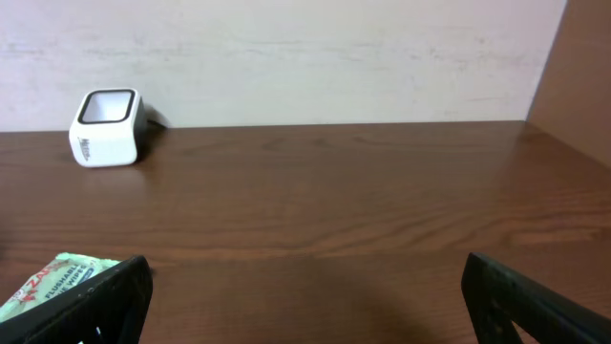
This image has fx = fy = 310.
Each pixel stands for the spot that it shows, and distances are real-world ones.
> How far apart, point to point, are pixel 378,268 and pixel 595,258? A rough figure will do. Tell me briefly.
Approximately 235mm.
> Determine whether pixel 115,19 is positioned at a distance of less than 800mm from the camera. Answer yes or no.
yes
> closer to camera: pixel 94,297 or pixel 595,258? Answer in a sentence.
Pixel 94,297 is closer.
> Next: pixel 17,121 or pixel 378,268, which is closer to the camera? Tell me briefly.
pixel 378,268
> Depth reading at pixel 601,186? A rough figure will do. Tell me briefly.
Maybe 448mm.
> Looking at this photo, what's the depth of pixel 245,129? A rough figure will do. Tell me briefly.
Around 605mm.
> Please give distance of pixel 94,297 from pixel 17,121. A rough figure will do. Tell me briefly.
roughly 698mm
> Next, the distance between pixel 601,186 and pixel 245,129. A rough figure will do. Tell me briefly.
About 579mm.
